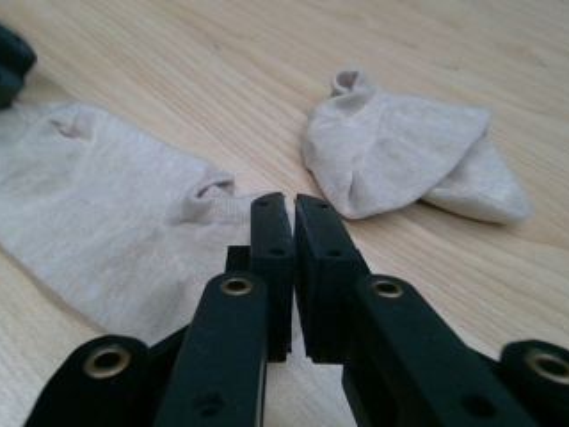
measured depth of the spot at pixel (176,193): 6.5 in
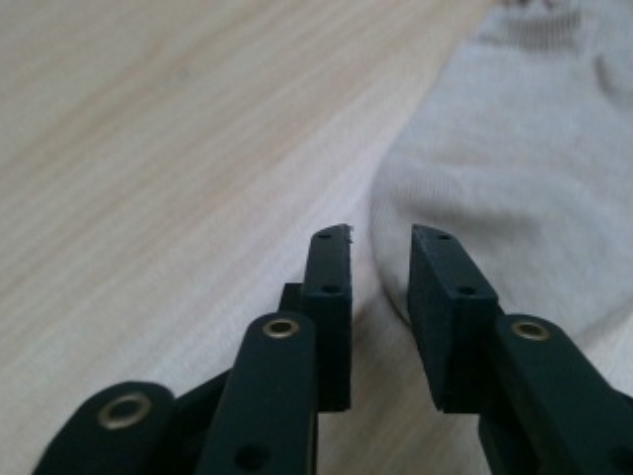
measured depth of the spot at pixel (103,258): 5.3 in
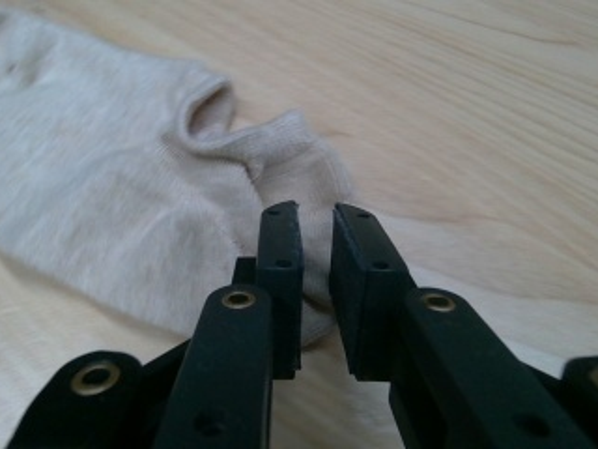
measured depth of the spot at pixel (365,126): 5.5 in
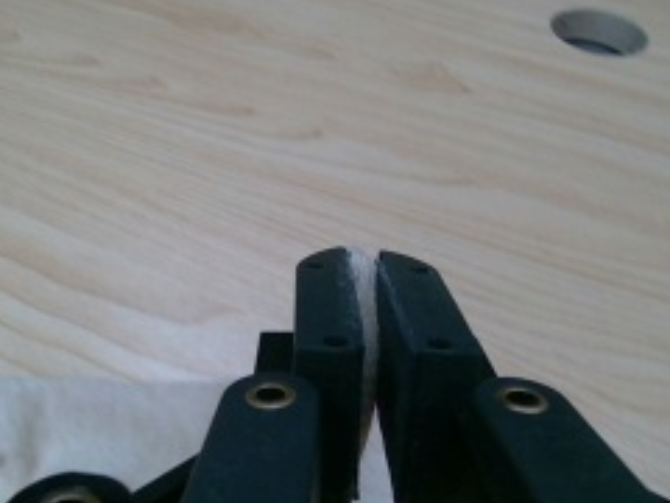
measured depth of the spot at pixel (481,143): 10.0 in
